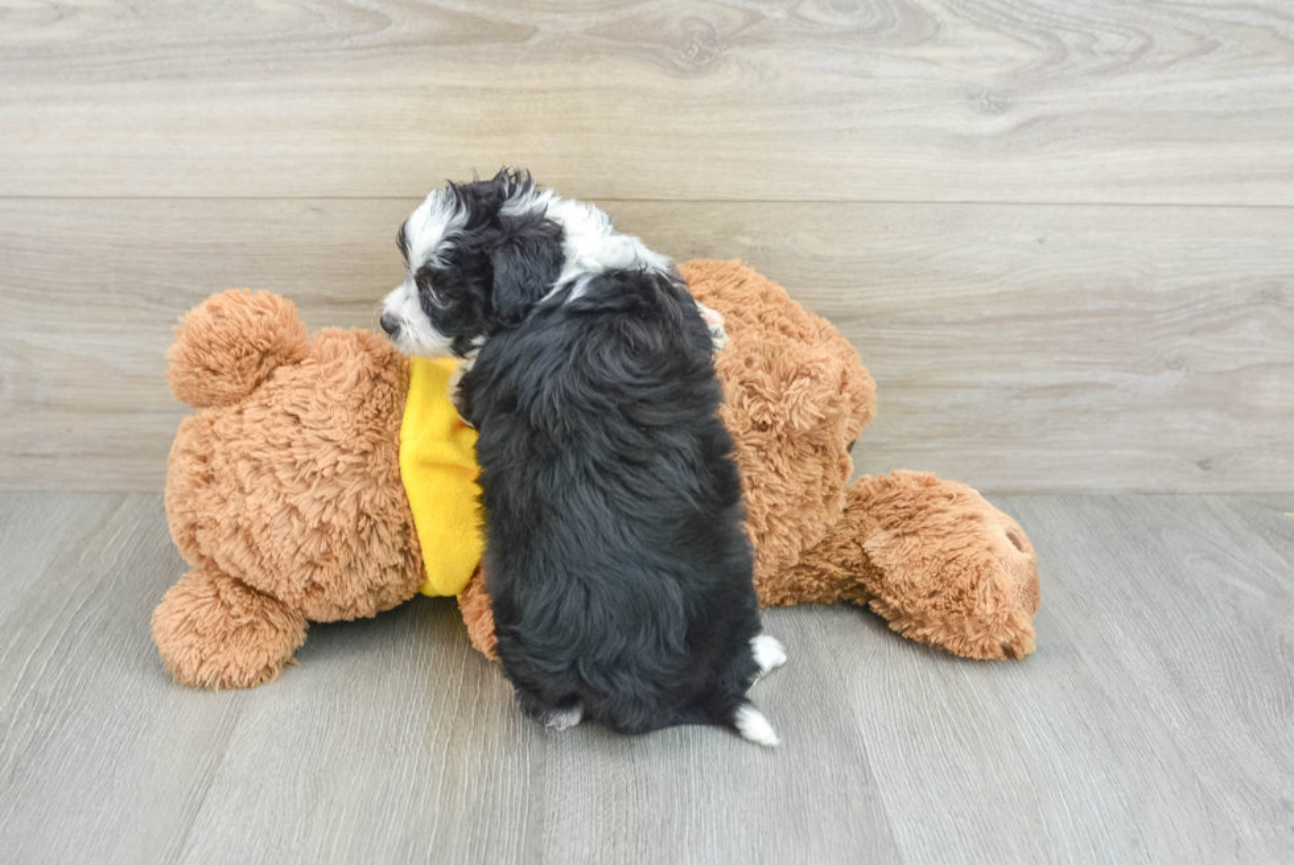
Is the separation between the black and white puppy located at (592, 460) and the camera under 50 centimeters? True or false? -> False
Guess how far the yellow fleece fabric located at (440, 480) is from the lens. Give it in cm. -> 68.1
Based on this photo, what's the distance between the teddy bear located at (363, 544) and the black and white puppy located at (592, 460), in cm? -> 15.3
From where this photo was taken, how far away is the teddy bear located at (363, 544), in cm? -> 68.2
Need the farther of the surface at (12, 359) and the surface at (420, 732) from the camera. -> surface at (12, 359)
